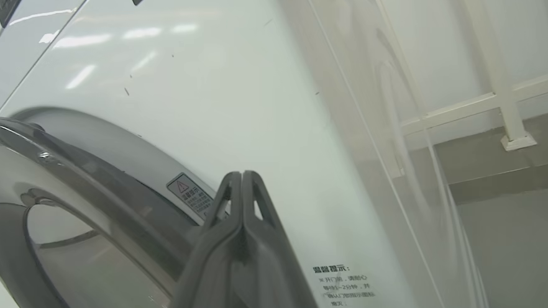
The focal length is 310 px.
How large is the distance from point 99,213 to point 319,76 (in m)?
0.123

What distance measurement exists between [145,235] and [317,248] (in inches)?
3.35

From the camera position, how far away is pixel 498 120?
0.809 meters

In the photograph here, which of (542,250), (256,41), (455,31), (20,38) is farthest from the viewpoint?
(455,31)

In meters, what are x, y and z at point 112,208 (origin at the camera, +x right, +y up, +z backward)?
(-0.078, -0.027, -0.140)

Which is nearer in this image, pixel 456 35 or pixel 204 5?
pixel 204 5

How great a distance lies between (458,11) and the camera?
2.278ft

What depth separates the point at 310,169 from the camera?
0.466ft

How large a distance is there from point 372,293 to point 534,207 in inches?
28.35

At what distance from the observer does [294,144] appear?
0.457 ft

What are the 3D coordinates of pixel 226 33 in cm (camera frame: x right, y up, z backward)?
(-2.1, 5.3, -12.9)

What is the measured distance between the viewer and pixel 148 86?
0.511 feet

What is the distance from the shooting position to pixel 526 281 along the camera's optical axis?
0.581 metres

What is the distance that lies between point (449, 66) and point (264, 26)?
0.776 meters

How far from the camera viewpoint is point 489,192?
761 mm

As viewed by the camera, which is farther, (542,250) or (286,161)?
(542,250)

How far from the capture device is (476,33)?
697 millimetres

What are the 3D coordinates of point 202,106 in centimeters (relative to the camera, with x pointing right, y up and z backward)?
(-3.6, 2.4, -14.8)

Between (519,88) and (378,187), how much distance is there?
31.06 inches

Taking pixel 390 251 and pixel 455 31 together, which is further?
pixel 455 31

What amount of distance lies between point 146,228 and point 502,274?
0.679 metres

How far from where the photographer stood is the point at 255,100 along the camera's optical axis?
137 mm

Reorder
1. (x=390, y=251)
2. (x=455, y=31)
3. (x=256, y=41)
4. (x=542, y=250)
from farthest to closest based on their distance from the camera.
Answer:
(x=455, y=31)
(x=542, y=250)
(x=390, y=251)
(x=256, y=41)
